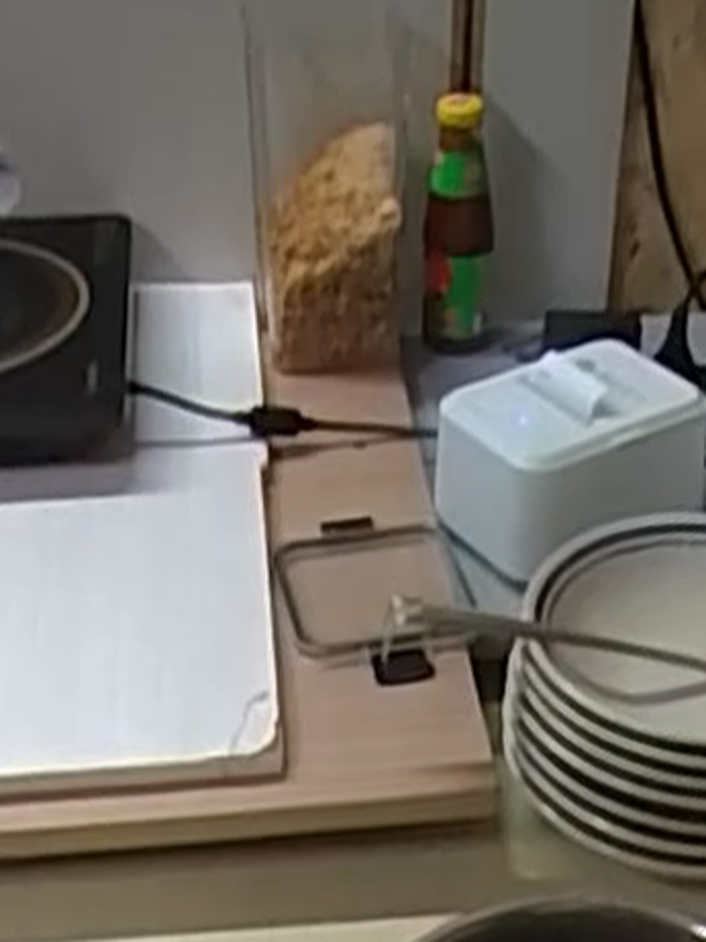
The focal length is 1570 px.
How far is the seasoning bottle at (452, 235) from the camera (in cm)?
111.0
